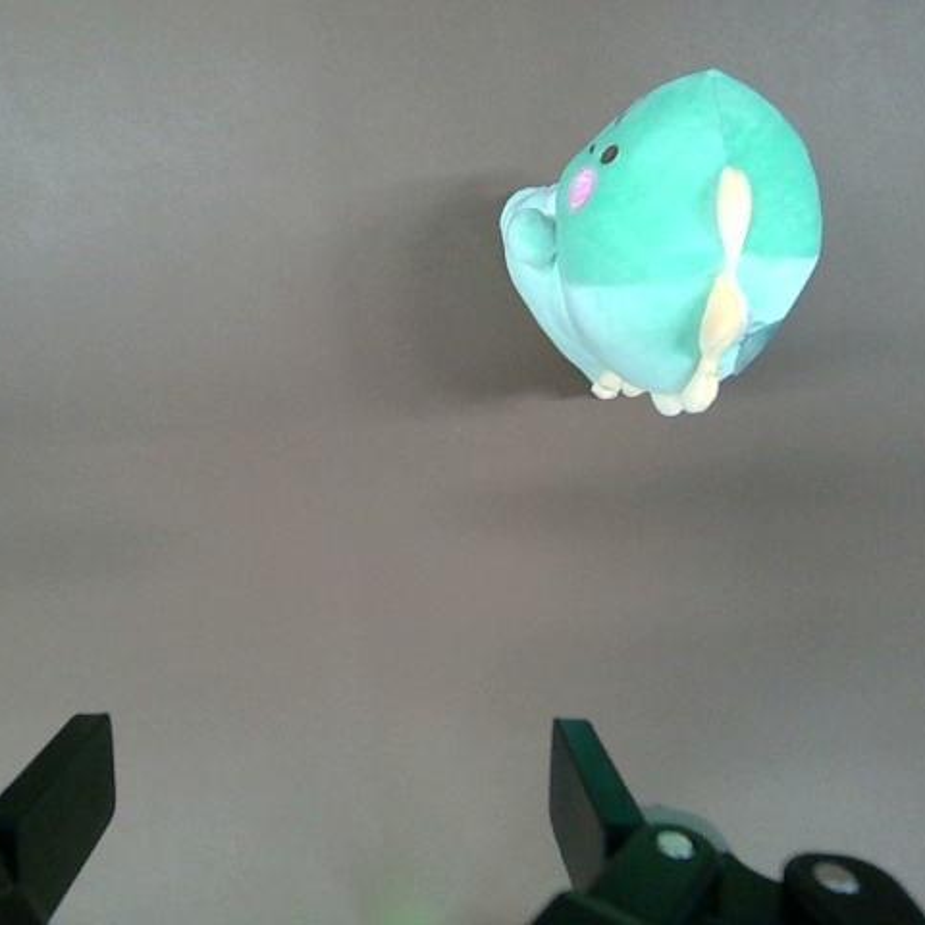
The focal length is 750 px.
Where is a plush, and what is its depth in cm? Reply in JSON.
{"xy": [663, 261], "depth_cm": 28.3}
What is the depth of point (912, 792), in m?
0.562
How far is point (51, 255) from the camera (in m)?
0.457
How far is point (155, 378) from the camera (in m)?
0.480
